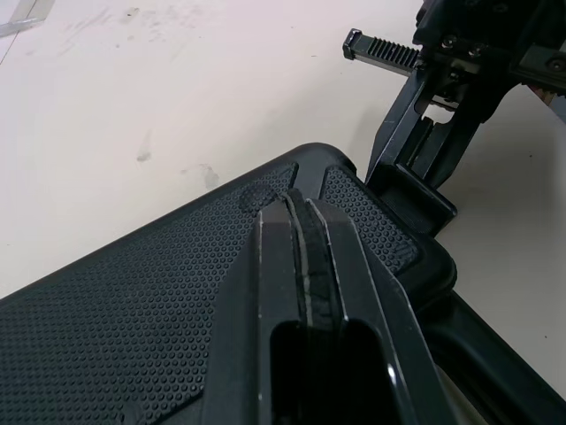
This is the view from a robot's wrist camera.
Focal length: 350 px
Can you tell me whether the dotted lid at (133, 300) or point (25, 27) is closer to the camera?
a: the dotted lid at (133, 300)
b: point (25, 27)
Answer: a
what is distance between point (308, 154) and the dotted lid at (133, 300)
a: 35 mm
b: 77 mm
c: 169 mm
Answer: b
Estimate depth: point (342, 174).
a: 220 mm
b: 121 mm
c: 400 mm
Answer: b
Can you tell how far point (308, 154) is from the camera?
a: 90 mm
b: 130 mm
c: 270 mm
d: 187 mm
Answer: b
What's the camera depth reading for point (324, 162)?
a: 48 mm
b: 126 mm
c: 78 mm
d: 30 mm
Answer: b
